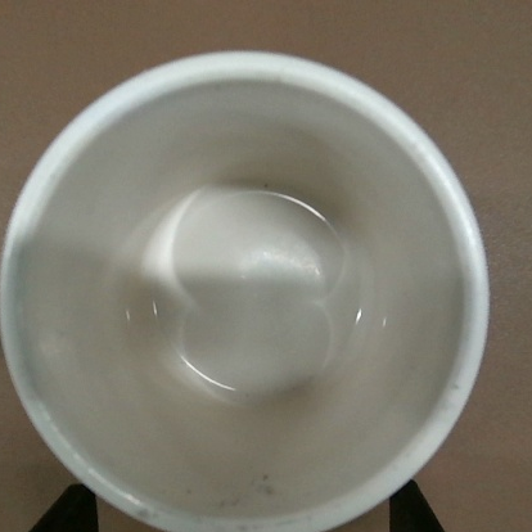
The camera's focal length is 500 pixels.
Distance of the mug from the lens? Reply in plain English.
Looks like 173 mm.
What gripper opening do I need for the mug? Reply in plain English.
Maybe 98 mm.
